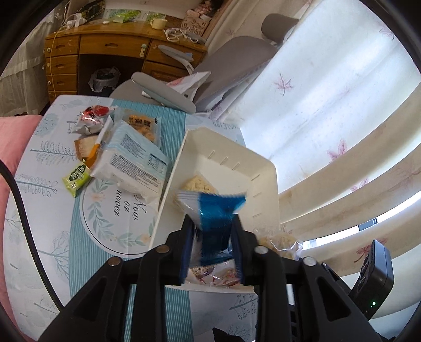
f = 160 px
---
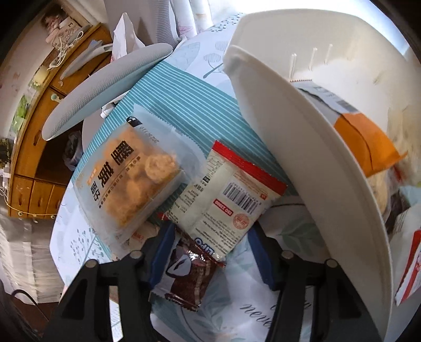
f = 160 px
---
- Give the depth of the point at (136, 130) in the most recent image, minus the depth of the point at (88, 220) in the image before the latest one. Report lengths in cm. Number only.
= -11.2
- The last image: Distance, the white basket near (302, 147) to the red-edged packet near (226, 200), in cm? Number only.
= 7.1
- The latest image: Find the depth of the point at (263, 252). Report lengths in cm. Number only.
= 8.4
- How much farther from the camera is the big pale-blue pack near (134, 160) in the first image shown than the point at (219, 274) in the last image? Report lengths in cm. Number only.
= 14.6
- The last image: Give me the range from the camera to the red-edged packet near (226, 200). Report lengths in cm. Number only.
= 12.2
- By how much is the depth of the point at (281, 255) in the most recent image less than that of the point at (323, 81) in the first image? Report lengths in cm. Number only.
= 20.8
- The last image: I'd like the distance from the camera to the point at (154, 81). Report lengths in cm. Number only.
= 17.7
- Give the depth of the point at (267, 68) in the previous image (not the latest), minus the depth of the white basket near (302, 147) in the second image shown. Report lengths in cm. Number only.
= 29.7
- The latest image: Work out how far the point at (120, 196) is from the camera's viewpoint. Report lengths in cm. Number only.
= 10.9
